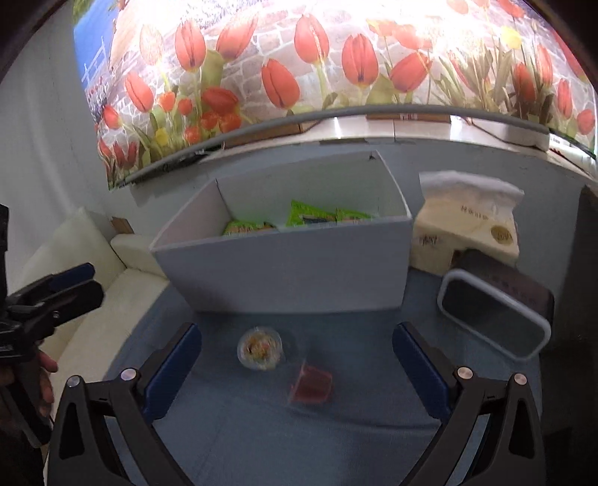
### nearer the camera? the white box located at column 283, row 272 or the red jelly cup located at column 312, row 385
The red jelly cup.

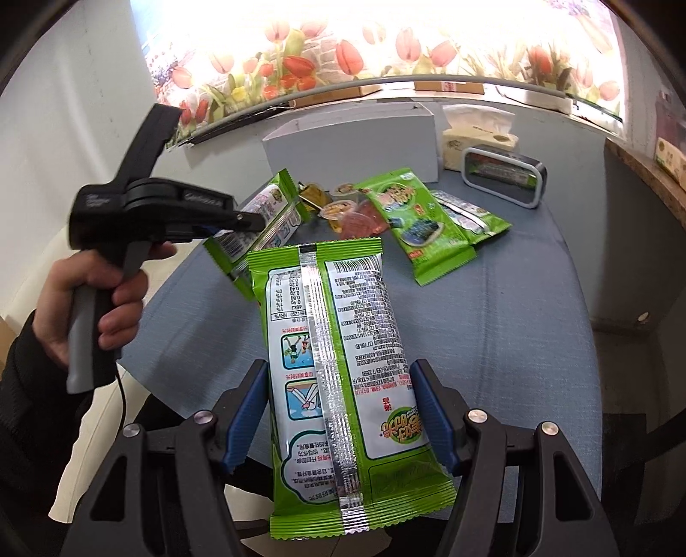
### nearer the camera? the grey-rimmed container located at column 503, row 173 or the point at column 234, row 235
The point at column 234, row 235.

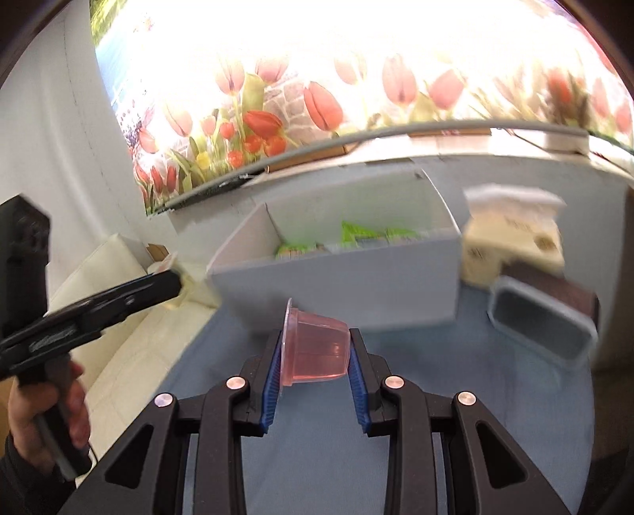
### nearer the camera? the pink jelly cup located at column 315, row 351 or the white box located at column 341, row 285
The pink jelly cup.

